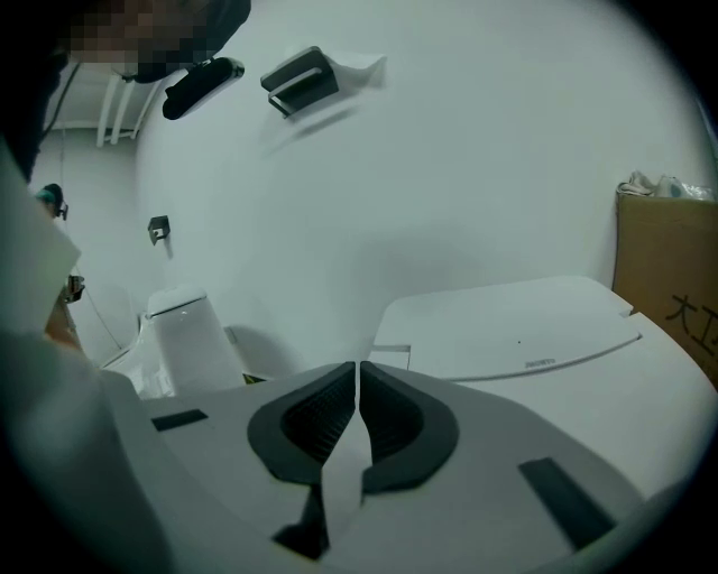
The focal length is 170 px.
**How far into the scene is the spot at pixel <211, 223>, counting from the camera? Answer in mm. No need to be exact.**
About 495 millimeters

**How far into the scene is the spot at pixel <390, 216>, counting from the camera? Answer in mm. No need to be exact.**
About 352 millimeters

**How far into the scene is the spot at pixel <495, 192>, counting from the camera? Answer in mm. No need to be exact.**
About 275 millimeters

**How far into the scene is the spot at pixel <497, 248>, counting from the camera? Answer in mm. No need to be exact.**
About 312 millimeters

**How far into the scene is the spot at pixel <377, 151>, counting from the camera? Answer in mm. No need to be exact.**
About 309 millimeters

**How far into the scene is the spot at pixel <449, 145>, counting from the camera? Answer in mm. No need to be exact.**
About 268 millimeters

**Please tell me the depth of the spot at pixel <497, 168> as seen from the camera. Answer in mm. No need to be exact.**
About 256 millimeters

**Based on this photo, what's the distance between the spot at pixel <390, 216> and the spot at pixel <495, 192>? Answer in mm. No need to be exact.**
About 233 millimeters

